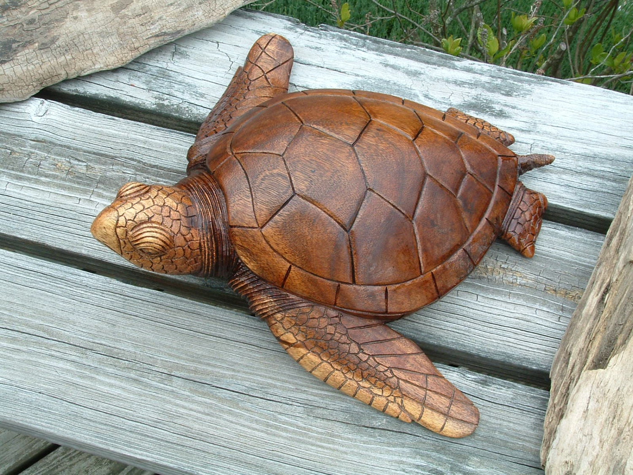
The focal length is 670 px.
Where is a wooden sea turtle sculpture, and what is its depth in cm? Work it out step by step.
Pixel: (335, 223)
Opposite edges: (123, 185), (528, 255)
Apparent size = √((528 − 123)² + (255 − 185)²) = 411 px
Actual size ≈ 34.5 cm
Depth = focal length × actual size / apparent size = 670 × 34.5 / 411 = 56.2 cm
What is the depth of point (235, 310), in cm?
64.2
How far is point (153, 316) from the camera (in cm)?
63.6
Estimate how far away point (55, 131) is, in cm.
70.3
